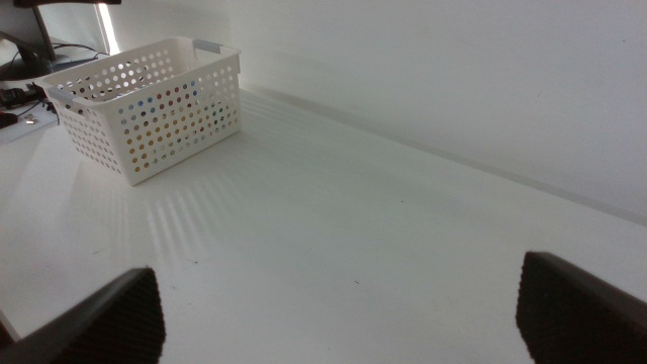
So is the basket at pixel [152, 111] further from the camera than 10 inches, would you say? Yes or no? Yes
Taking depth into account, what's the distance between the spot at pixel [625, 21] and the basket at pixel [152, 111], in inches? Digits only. 24.7
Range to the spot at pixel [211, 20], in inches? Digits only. 41.2
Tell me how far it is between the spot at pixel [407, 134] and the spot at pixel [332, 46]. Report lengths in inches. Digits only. 8.6
